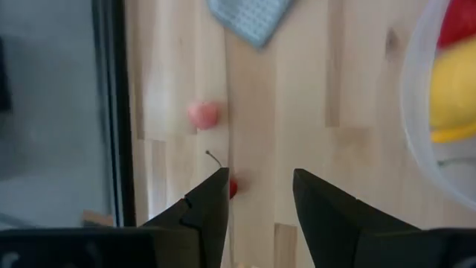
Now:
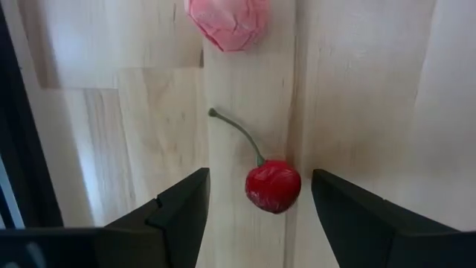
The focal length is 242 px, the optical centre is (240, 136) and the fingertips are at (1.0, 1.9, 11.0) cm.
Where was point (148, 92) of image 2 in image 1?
[176, 145]
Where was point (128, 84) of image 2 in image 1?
[169, 141]
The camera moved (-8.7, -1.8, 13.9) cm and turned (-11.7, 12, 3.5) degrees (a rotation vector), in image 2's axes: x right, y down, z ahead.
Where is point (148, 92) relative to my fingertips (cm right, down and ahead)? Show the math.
In image 1: (176, 145)
Lens distortion: small
Without the rotation = (176, 145) rotated by (11.7, -12, -3.5) degrees = (116, 100)
Disparity in x = 116 − 148 = -32 px
Pixels from centre = 116 − 240 = -124 px
Depth = (focal length × move right − pixels from centre × move ahead) ÷ disparity = (242 × (-8.7) − (-124) × 13.9) ÷ (-32) = (-2105.4 − (-1723.6)) ÷ (-32) = -381.8 ÷ (-32) = 11.9 cm
Right of the camera = (x − centre x) × depth ÷ focal length = (148 − 240) × 11.9 ÷ 242 = -4.5 cm
Down from the camera = (y − centre y) × depth ÷ focal length = (92 − 136) × 11.9 ÷ 242 = -2.2 cm
From the fingertips = (right, down, depth) − fingertips = (-4.5, -2.2, 11.9) − (1.0, 1.9, 11.0) = (-5.5, -4.1, 0.9) cm
Is that point where the fingertips would close? no
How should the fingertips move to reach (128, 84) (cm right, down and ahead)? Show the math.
In image 1: (169, 141)
Lens distortion: small
Without the rotation = (169, 141) rotated by (11.7, -12, -3.5) degrees = (107, 96)
Disparity in x = 107 − 128 = -21 px
Pixels from centre = 107 − 240 = -133 px
Depth = (focal length × move right − pixels from centre × move ahead) ÷ disparity = (242 × (-8.7) − (-133) × 13.9) ÷ (-21) = (-2105.4 − (-1848.7)) ÷ (-21) = -256.7 ÷ (-21) = 12.2 cm
Right of the camera = (x − centre x) × depth ÷ focal length = (128 − 240) × 12.2 ÷ 242 = -5.6 cm
Down from the camera = (y − centre y) × depth ÷ focal length = (84 − 136) × 12.2 ÷ 242 = -2.6 cm
From the fingertips = (right, down, depth) − fingertips = (-5.6, -2.6, 12.2) − (1.0, 1.9, 11.0) = (-6.6, -4.5, 1.2) cm
Is that point where the fingertips would close? no
